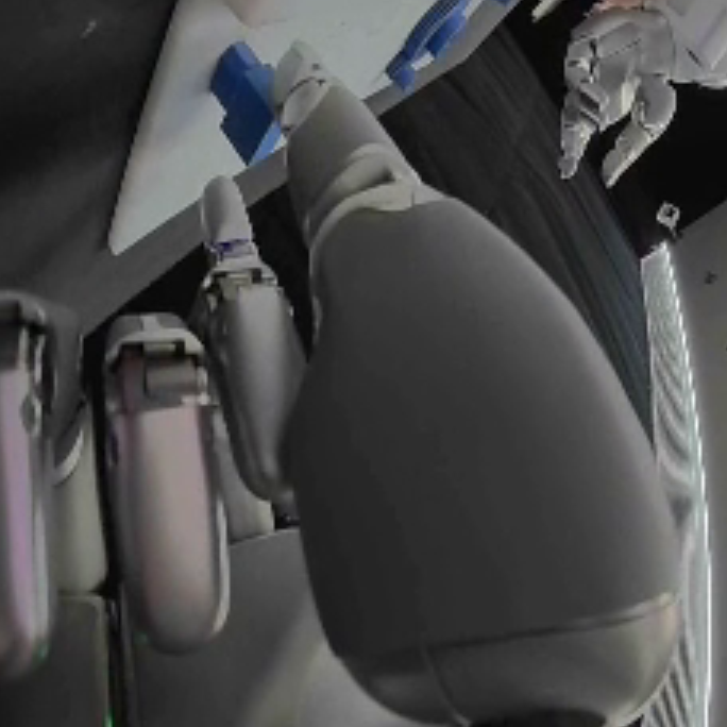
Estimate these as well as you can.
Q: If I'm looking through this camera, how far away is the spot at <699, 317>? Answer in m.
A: 2.099
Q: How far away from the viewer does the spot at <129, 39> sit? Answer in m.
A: 0.081
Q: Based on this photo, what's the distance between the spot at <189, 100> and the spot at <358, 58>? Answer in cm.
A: 12.0
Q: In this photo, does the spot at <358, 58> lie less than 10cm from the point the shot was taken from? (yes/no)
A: No
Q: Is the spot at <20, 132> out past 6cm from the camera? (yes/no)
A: Yes
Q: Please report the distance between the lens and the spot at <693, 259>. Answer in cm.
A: 239.5
